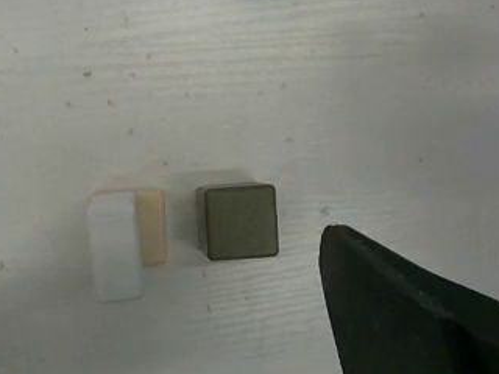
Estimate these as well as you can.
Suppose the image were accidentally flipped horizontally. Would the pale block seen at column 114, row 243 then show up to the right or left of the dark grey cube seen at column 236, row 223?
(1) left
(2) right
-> (2) right
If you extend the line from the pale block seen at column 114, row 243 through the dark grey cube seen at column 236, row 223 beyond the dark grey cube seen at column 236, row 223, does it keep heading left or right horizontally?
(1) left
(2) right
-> (2) right
